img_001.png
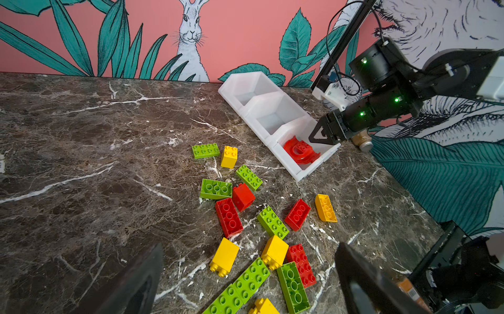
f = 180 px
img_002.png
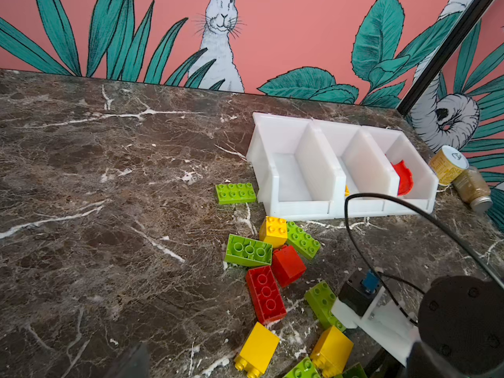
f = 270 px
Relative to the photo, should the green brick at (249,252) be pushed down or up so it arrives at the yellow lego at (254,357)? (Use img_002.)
Down
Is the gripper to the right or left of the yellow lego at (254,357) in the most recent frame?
Right
